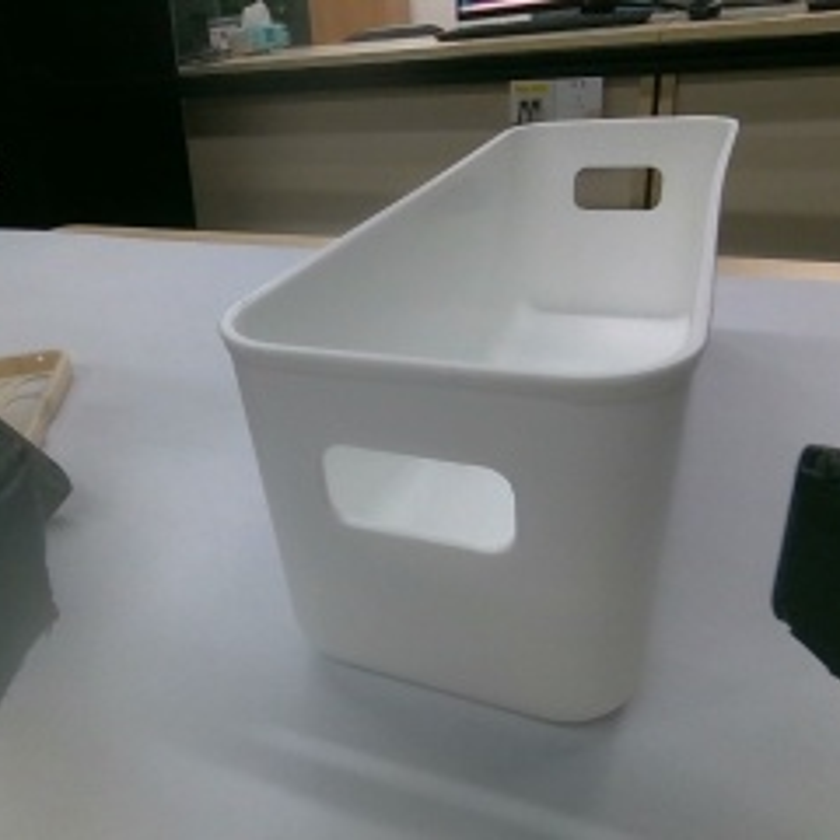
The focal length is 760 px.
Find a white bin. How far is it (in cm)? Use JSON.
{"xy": [477, 309], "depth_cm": 34.1}
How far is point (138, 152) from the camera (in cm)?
149.2
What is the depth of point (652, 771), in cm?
17.0
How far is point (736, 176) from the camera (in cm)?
136.7
